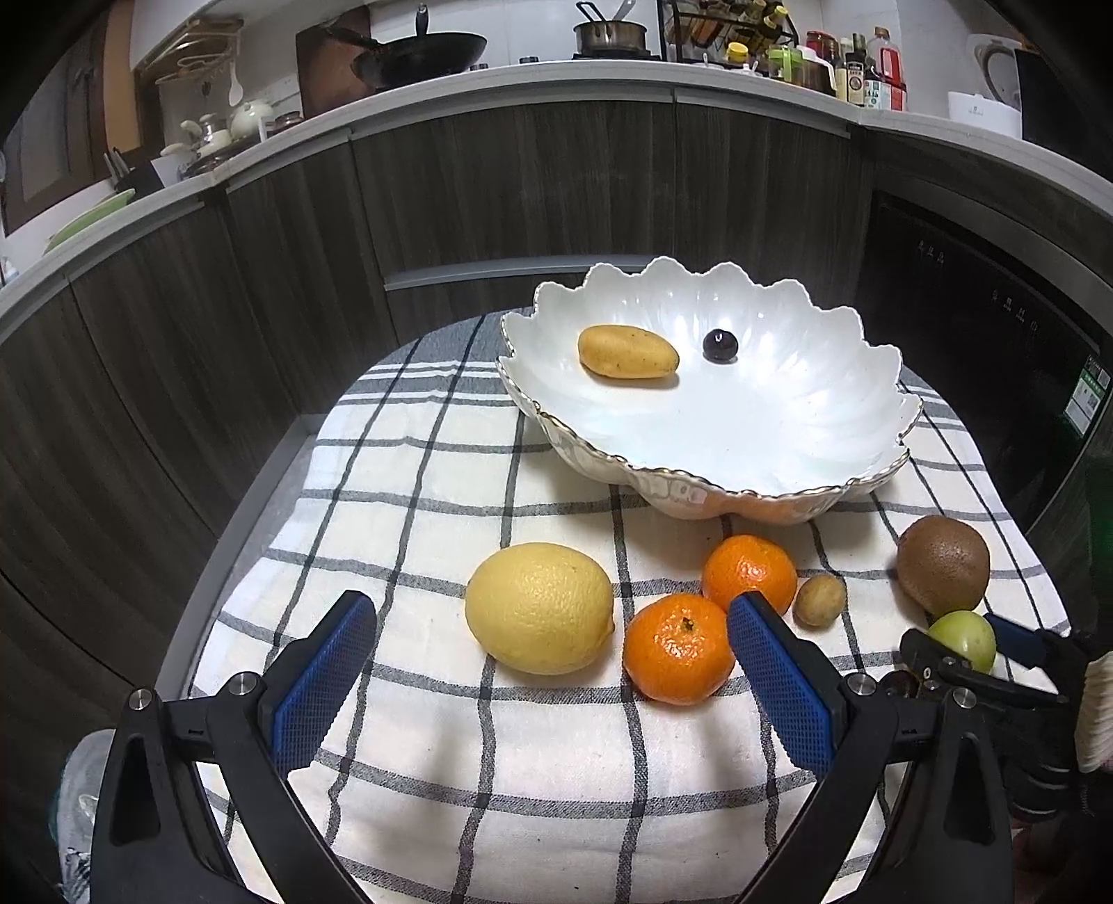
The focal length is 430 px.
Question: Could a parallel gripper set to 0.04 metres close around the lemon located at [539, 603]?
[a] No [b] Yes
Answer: a

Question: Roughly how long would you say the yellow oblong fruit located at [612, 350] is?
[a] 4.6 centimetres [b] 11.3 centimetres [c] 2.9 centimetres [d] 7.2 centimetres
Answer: d

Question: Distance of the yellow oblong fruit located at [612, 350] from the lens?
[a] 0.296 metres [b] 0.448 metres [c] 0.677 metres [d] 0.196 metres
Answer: a

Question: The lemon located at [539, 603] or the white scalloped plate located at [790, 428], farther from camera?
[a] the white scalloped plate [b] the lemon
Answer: a

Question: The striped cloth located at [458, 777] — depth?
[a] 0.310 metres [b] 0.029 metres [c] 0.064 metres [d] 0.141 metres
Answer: d

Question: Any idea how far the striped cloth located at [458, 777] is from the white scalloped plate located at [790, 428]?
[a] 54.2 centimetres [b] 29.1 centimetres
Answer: b

